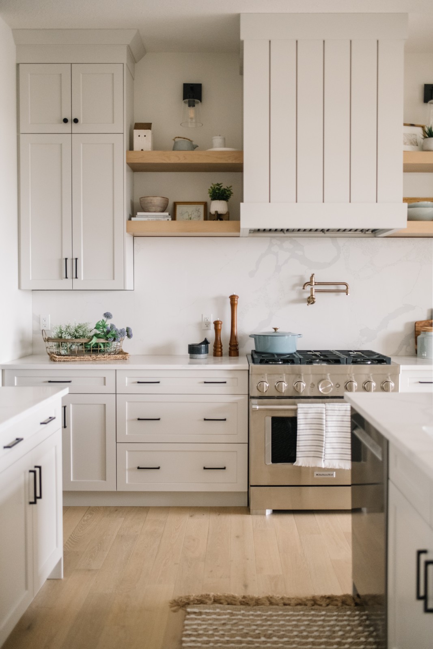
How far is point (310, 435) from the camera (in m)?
2.979
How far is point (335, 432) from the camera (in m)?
2.984
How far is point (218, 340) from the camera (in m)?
3.486
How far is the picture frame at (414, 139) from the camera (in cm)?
347.3
